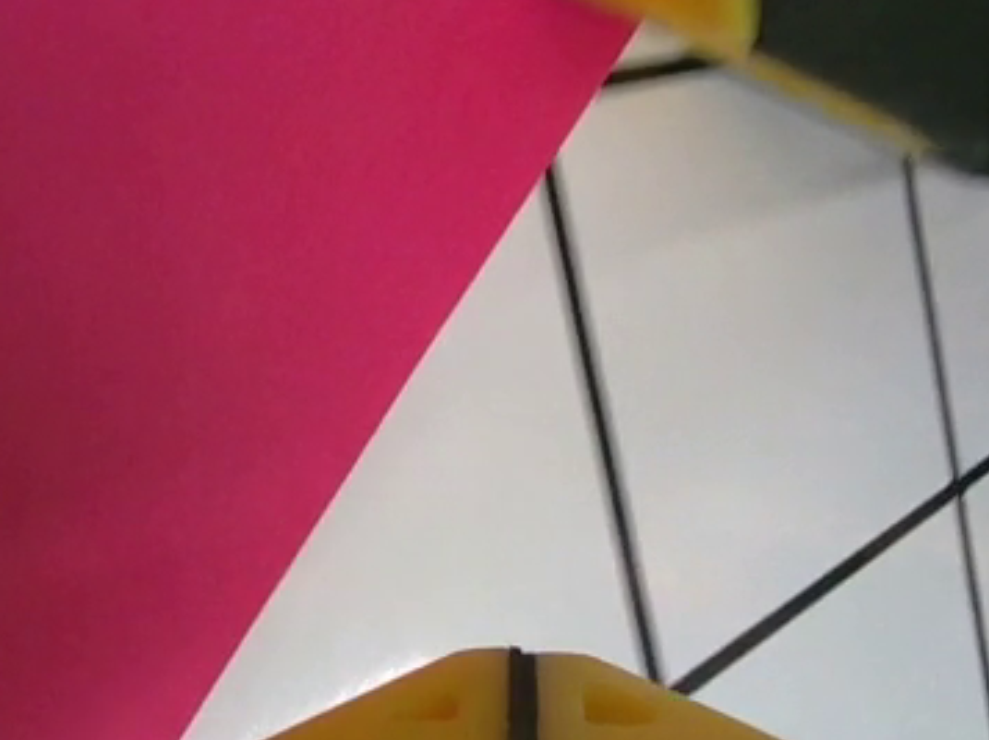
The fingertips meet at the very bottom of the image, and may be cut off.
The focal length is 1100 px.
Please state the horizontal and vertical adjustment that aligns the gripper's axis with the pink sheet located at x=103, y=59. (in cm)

4.7 left, 4.3 up

